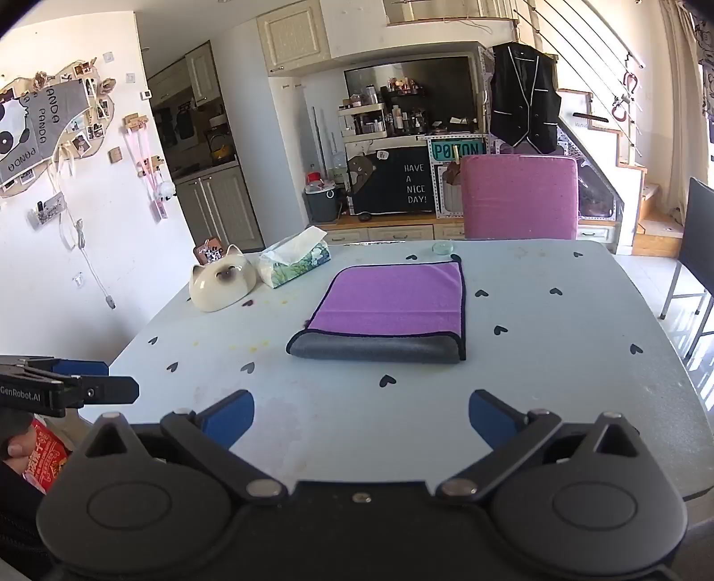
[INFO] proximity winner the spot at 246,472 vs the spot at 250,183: The spot at 246,472
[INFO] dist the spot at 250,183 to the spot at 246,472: 2.72m
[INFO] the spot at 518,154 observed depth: 1.78m
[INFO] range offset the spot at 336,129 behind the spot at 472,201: 0.62m
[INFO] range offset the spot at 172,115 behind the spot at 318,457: 2.18m
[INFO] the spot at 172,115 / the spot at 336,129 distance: 1.83m
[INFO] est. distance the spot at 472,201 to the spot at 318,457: 1.82m
